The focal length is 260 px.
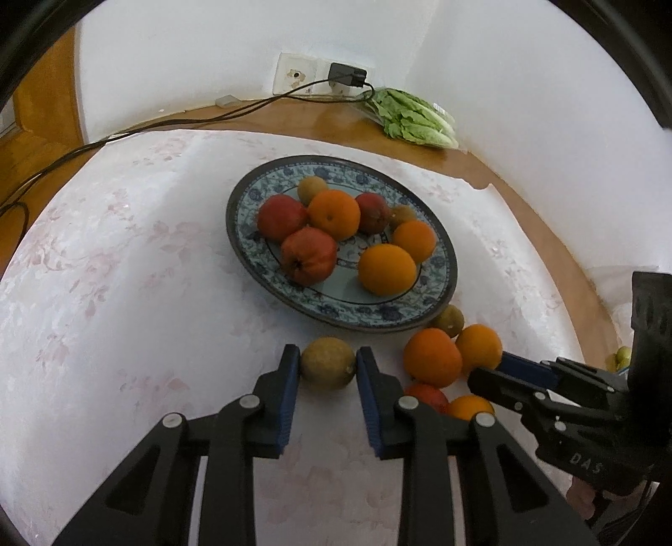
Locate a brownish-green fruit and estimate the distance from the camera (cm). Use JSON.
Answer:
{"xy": [450, 320], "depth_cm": 15.0}

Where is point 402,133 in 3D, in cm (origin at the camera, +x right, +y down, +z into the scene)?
(13.6, -27.4, 38.6)

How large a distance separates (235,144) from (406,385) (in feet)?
0.936

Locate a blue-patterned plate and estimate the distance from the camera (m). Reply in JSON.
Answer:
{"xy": [437, 290], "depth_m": 0.170}

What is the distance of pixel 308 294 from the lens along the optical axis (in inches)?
5.78

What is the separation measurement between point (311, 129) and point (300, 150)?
0.083 metres

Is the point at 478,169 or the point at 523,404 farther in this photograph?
the point at 478,169

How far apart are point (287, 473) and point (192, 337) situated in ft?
0.275

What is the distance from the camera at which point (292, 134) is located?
0.296 m

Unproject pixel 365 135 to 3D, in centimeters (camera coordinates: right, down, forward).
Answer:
(6.4, -24.0, 35.4)

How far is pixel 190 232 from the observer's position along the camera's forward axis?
0.519 feet

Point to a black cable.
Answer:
[180, 121]

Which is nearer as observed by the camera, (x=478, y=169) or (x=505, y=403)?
(x=505, y=403)

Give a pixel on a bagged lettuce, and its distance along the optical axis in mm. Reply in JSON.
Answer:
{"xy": [416, 120], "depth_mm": 377}

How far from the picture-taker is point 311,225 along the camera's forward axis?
0.531ft

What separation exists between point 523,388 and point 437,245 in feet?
0.436

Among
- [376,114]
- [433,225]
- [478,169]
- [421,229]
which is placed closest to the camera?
[421,229]

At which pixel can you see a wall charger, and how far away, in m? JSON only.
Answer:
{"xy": [347, 76], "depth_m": 0.349}

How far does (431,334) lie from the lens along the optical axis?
0.421ft

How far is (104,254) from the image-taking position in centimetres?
12.9

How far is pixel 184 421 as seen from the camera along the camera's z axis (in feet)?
0.215

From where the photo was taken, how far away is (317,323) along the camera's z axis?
0.483 ft

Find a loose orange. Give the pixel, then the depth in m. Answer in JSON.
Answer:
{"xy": [479, 347], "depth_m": 0.138}
